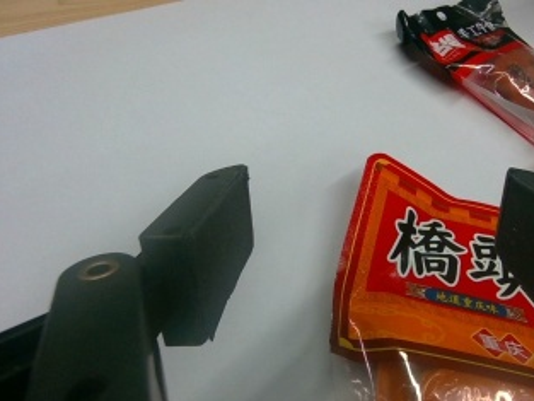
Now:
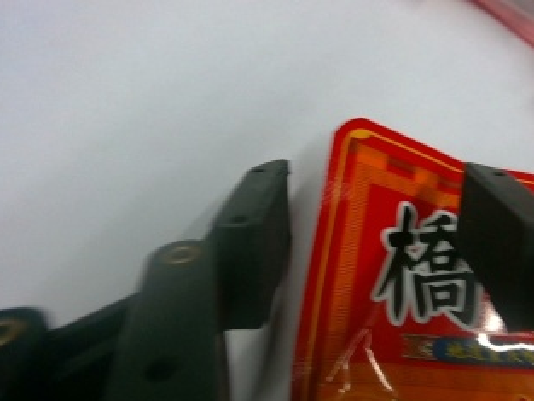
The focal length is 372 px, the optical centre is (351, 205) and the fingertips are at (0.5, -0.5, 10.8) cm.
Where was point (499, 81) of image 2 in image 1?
[502, 156]
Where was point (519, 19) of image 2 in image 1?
[518, 122]
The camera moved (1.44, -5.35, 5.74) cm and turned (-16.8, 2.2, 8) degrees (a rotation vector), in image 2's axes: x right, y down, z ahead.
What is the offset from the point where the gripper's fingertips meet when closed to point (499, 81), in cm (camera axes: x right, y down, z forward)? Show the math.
In image 1: (502, 156)
Lens distortion: small
With the camera's turn undone = (502, 156) rotated by (16.8, -2.2, -8) degrees = (482, 17)
Shift in y = 17 − 81 = -64 px
Pixels from centre = 17 − 205 = -188 px
Depth = (focal length × move down − pixels from centre × move ahead) ÷ shift = (372 × (-5.35) − (-188) × 5.74) ÷ (-64) = (-1990.2 − (-1079.12)) ÷ (-64) = -911.08 ÷ (-64) = 14.2 cm
Right of the camera = (x − centre x) × depth ÷ focal length = (499 − 351) × 14.2 ÷ 372 = 5.6 cm
Down from the camera = (y − centre y) × depth ÷ focal length = (81 − 205) × 14.2 ÷ 372 = -4.7 cm
Offset = (right, down, depth) − fingertips = (5.6, -4.7, 14.2) − (0.5, -0.5, 10.8) = (5.1, -4.2, 3.4) cm
If I closed now, would that point be between the fingertips? no
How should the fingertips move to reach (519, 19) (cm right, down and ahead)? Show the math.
In image 1: (518, 122)
Lens distortion: small
With the camera's turn undone = (518, 122) rotated by (16.8, -2.2, -8) degrees = (499, -27)
Shift in y = -27 − 19 = -46 px
Pixels from centre = -27 − 205 = -232 px
Depth = (focal length × move down − pixels from centre × move ahead) ÷ shift = (372 × (-5.35) − (-232) × 5.74) ÷ (-46) = (-1990.2 − (-1331.68)) ÷ (-46) = -658.52 ÷ (-46) = 14.3 cm
Right of the camera = (x − centre x) × depth ÷ focal length = (519 − 351) × 14.3 ÷ 372 = 6.5 cm
Down from the camera = (y − centre y) × depth ÷ focal length = (19 − 205) × 14.3 ÷ 372 = -7.2 cm
Offset = (right, down, depth) − fingertips = (6.5, -7.2, 14.3) − (0.5, -0.5, 10.8) = (6.0, -6.7, 3.5) cm
If I closed now, would that point be between the fingertips? no
